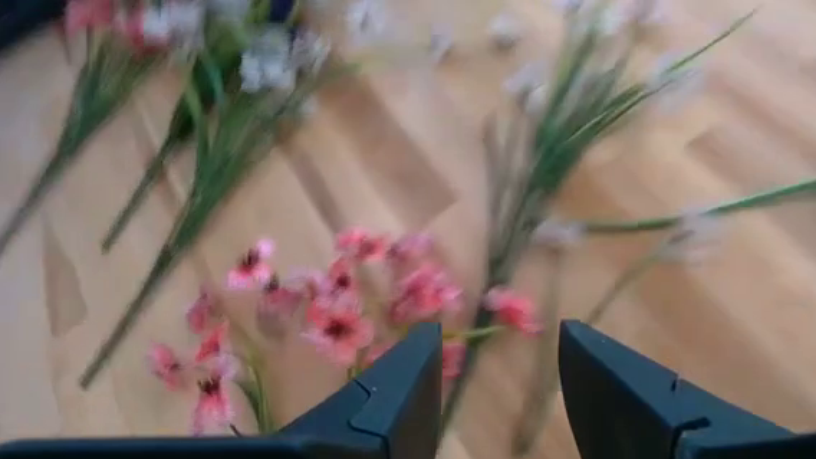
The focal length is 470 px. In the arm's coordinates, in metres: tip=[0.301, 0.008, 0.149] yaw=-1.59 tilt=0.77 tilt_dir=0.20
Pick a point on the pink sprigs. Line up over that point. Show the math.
Pink sprigs: at (336, 308)
Spot straight below the gripper: (544, 403)
Error right in the picture ≈ -0.126 m
Error up in the picture ≈ 0.060 m
Picture right, in the arm's axes = (cos(yaw), sin(yaw)) = (cos(-1.59), sin(-1.59)) = (-0.019, -1.000)
Picture up, in the arm's axes = (-sin(yaw), cos(yaw)) = (1.000, -0.019)
Move = error right × picture right + error up × picture up = -0.126 × (-0.019, -1.000) + 0.060 × (1.000, -0.019) = (0.062, 0.125) m
Target = tip + move = (0.301, 0.008) + (0.062, 0.125) = (0.363, 0.133) m
Length of the move = √(0.062² + 0.125²) = 0.140 m
Already lined up (within 0.02 m)? 0.140 ≥ 0.02, so no
